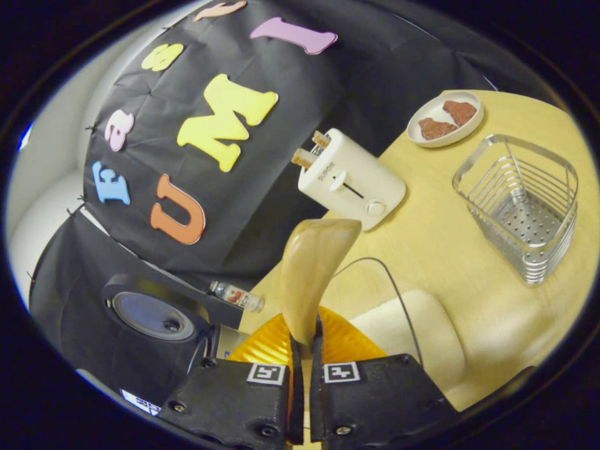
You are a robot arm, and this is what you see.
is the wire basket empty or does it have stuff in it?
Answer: Empty
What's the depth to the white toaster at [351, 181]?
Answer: Approximately 0.312 m
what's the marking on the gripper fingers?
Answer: Black and white square fiducial-style tags
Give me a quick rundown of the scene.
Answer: A black two-fingered gripper is holding a pale wooden object over a light wood table. On the table there's a white toaster with bread in it, a metal basket and a plate with brown food pieces. Behind it, black sheeting is decorated with colourful letters.
